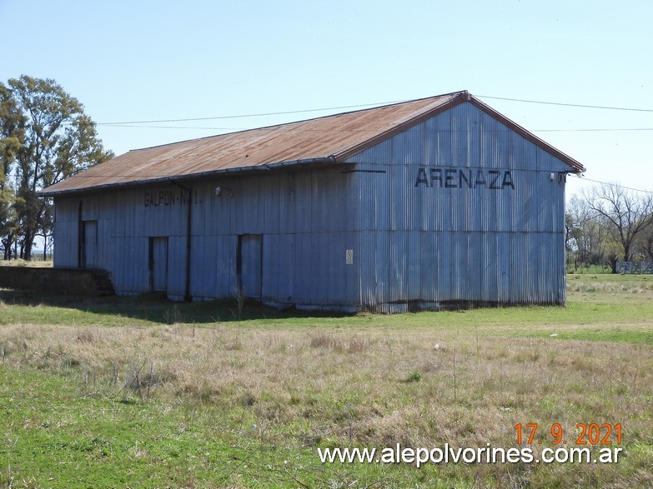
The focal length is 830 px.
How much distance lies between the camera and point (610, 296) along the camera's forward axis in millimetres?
39750

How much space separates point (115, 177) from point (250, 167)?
13.0 m

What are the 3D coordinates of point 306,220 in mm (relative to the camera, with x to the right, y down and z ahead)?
(-708, -855, 29375)

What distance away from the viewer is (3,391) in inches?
475

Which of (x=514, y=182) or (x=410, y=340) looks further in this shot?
(x=514, y=182)

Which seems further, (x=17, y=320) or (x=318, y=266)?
(x=318, y=266)

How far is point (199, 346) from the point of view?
17.0 meters

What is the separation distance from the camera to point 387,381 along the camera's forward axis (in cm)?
1272

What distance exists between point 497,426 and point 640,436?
154cm

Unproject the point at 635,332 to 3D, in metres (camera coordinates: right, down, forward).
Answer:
(7.46, 2.14, 20.08)

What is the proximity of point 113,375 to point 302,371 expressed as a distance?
310 cm

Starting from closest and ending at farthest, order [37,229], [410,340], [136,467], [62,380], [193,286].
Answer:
[136,467] < [62,380] < [410,340] < [193,286] < [37,229]

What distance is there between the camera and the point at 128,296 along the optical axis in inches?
1469

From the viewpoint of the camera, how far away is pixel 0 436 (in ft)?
30.8

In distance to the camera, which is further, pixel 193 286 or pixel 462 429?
pixel 193 286

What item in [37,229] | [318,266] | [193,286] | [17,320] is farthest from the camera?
[37,229]

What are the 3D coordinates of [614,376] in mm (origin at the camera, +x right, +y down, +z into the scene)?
(4385, 2008, 12664)

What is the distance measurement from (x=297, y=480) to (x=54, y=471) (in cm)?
242

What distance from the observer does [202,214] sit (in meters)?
33.9

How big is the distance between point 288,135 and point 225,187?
175 inches

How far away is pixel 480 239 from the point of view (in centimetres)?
3086

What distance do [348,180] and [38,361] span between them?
584 inches

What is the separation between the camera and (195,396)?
12219 millimetres
